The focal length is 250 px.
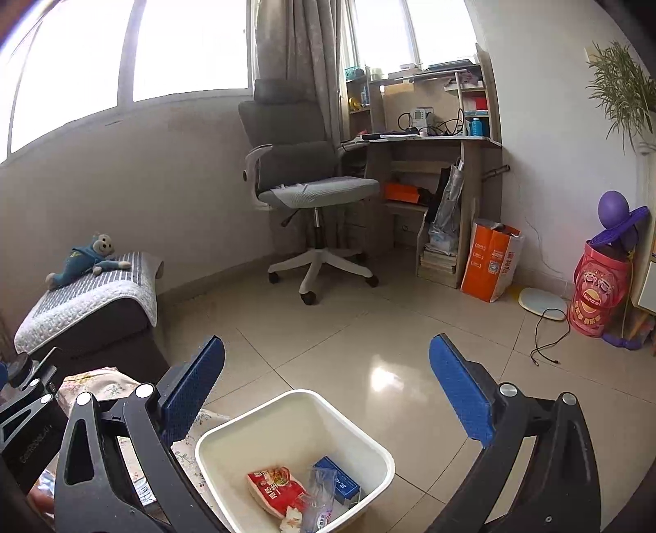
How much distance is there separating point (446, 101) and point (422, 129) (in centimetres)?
28.3

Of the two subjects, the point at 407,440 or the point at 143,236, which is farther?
the point at 143,236

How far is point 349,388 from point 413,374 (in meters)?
0.198

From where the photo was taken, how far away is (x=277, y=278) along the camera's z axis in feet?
4.347

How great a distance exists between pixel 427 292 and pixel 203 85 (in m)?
1.583

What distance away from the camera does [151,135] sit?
87.4 cm

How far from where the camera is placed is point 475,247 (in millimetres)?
953

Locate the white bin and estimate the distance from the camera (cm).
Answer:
[295, 440], 37.7 cm

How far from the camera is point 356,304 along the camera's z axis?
107.1 centimetres

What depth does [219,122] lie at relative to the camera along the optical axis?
1.081 meters

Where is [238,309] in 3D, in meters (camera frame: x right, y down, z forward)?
(-0.415, 0.191, 1.106)

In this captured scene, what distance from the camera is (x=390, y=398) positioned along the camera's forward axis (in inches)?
24.36

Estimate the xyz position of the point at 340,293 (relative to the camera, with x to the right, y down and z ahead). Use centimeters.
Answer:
(5.6, 11.9, 116.2)

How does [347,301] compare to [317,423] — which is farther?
[347,301]

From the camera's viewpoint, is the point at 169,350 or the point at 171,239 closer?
the point at 169,350

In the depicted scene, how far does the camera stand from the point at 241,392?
67.0cm

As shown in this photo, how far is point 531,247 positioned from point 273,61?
169.6 centimetres

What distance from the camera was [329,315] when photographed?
1.016 meters
